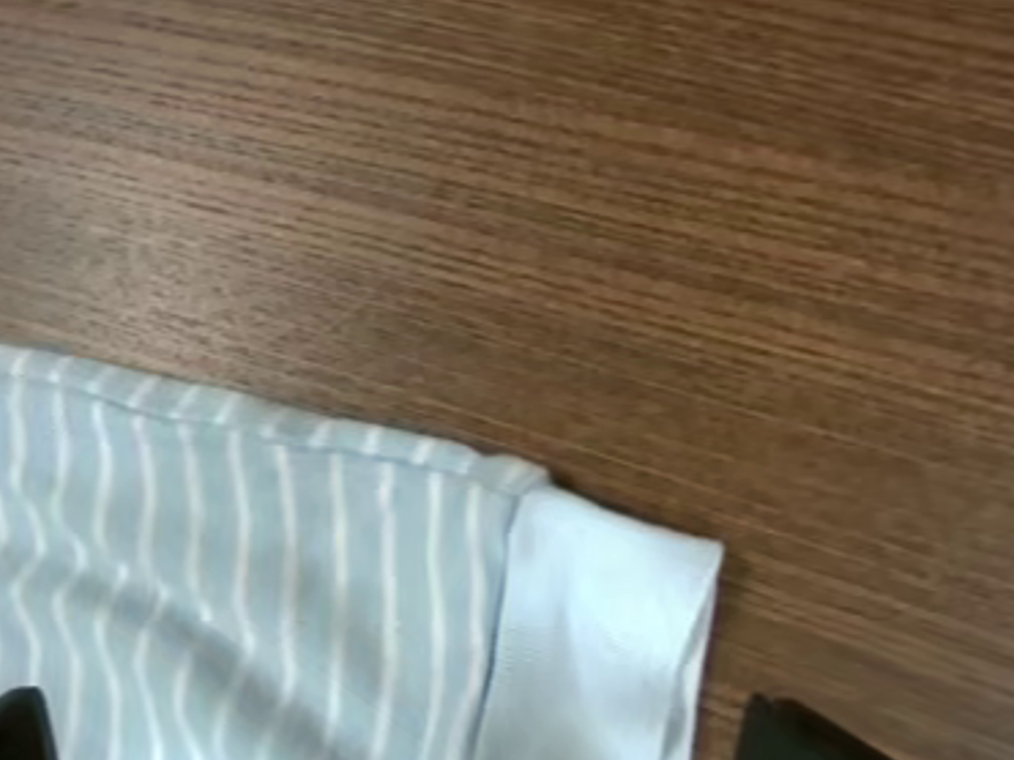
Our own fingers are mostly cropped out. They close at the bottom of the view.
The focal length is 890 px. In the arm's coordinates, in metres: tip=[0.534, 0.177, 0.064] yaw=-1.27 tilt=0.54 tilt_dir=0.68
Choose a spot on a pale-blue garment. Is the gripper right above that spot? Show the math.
Pale-blue garment: at (353, 643)
Where the gripper would land: (496, 626)
Gap right in the image: about -0.028 m
Gap up in the image: about -0.005 m
Image right, in the arm's axes = (cos(yaw), sin(yaw)) = (cos(-1.27), sin(-1.27)) = (0.296, -0.955)
Image up, in the arm's axes = (-sin(yaw), cos(yaw)) = (0.955, 0.296)
Move = gap right * image right + gap up * image up = -0.028 * (0.296, -0.955) + (-0.005) * (0.955, 0.296) = (-0.013, 0.025) m
Goal = tip + move = (0.534, 0.177) + (-0.013, 0.025) = (0.521, 0.202) m
Length of the move = sqrt((-0.013)^2 + 0.025^2) = 0.028 m
Lined up (within 0.02 m)? 0.028 >= 0.02, so no
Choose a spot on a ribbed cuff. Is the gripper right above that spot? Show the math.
Ribbed cuff: at (608, 589)
Where the gripper would land: (496, 626)
Gap right in the image: about 0.020 m
Gap up in the image: about 0.007 m
Image right, in the arm's axes = (cos(yaw), sin(yaw)) = (cos(-1.27), sin(-1.27)) = (0.296, -0.955)
Image up, in the arm's axes = (-sin(yaw), cos(yaw)) = (0.955, 0.296)
Move = gap right * image right + gap up * image up = 0.020 * (0.296, -0.955) + 0.007 * (0.955, 0.296) = (0.013, -0.017) m
Goal = tip + move = (0.534, 0.177) + (0.013, -0.017) = (0.547, 0.160) m
Length of the move = sqrt(0.013^2 + (-0.017)^2) = 0.021 m
Lined up (within 0.02 m)? 0.021 >= 0.02, so no
